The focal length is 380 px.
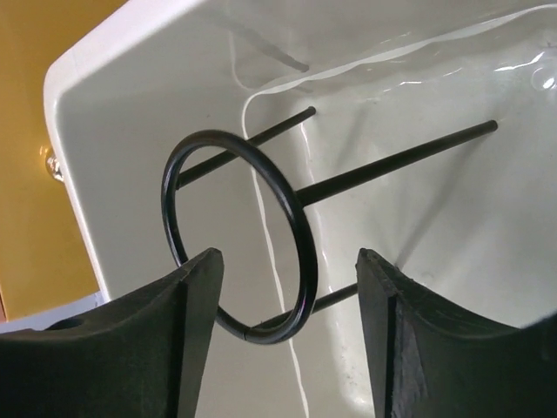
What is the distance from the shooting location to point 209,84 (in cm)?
20.1

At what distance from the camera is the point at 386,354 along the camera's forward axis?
0.303 feet

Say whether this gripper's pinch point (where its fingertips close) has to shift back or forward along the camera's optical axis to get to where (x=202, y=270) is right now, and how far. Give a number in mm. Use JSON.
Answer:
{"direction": "back", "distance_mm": 29}

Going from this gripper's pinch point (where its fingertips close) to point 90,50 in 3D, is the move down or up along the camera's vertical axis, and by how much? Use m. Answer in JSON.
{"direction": "up", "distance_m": 0.072}

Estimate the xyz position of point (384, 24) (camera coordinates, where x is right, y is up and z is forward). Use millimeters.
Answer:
(55, 95, 191)

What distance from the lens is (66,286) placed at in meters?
0.253

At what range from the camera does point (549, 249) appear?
0.566 feet

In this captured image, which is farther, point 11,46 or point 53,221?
point 53,221

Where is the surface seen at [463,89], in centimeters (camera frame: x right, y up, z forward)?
(9.2, 5.9, 18.0)

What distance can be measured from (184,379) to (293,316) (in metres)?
0.038

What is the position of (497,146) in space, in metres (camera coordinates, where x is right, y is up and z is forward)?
(0.108, 0.031, 0.177)

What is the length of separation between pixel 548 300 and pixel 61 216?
0.266m

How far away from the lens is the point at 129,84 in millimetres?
157

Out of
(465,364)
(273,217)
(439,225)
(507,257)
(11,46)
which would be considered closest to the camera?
(465,364)

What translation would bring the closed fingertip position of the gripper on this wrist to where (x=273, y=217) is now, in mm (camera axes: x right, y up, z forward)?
(-7, 14, 107)

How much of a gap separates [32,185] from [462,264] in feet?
0.767

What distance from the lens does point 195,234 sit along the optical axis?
21.8 cm

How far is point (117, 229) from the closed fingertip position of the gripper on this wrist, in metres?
0.093

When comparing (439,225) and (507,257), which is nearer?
(507,257)

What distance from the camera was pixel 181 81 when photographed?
0.576 feet

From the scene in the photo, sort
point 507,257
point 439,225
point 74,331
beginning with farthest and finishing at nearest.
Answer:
point 439,225
point 507,257
point 74,331

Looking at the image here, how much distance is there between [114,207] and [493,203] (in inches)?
7.48

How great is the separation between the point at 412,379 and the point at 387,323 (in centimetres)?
2.2

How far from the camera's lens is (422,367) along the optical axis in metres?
0.064

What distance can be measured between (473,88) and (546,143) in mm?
42

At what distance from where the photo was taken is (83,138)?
0.177m
